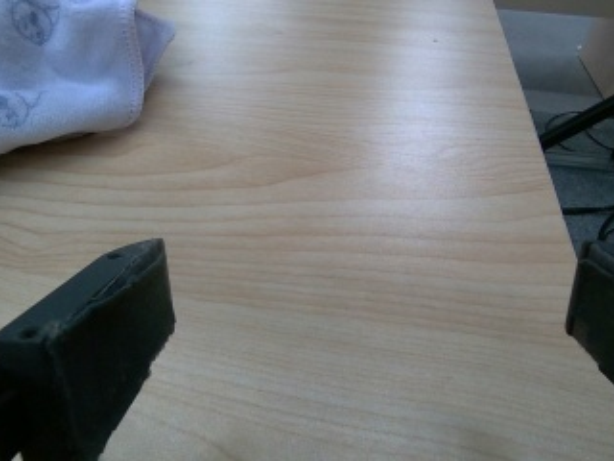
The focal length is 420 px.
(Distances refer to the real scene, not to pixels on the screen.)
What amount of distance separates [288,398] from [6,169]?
0.579ft

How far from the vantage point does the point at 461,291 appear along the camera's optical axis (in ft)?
0.479

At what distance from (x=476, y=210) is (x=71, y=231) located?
0.168 m

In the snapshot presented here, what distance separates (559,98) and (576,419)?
67.30 inches

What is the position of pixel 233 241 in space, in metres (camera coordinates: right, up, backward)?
(-0.029, -0.004, -0.167)

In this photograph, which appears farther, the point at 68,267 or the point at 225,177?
the point at 225,177

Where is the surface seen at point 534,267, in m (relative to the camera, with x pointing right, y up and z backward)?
(0.086, -0.014, -0.152)

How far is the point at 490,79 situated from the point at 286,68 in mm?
133

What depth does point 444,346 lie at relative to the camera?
5.16 inches

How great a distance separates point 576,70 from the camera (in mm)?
1651

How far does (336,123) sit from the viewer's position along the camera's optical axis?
22.7cm

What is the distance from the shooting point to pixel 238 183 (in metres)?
0.192

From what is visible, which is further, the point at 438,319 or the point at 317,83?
the point at 317,83

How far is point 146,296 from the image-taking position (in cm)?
7.9

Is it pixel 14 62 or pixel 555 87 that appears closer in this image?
pixel 14 62

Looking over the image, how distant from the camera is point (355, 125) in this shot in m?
0.226

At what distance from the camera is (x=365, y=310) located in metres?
0.142

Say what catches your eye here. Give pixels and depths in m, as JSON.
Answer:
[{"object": "towel", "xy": [23, 77], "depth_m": 0.201}]
